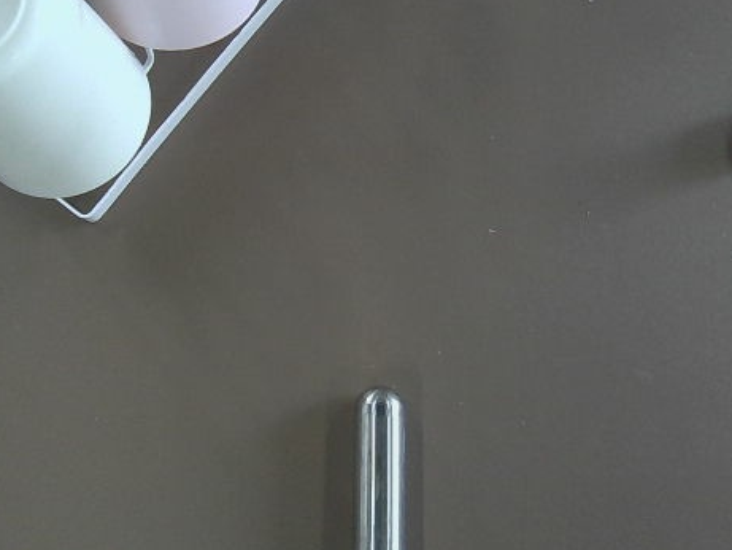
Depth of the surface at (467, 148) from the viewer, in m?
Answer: 0.387
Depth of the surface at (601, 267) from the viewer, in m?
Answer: 0.388
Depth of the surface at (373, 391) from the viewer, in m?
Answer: 0.362
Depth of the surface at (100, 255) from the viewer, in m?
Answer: 0.366
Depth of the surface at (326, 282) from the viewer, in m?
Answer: 0.375
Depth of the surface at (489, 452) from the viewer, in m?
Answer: 0.376
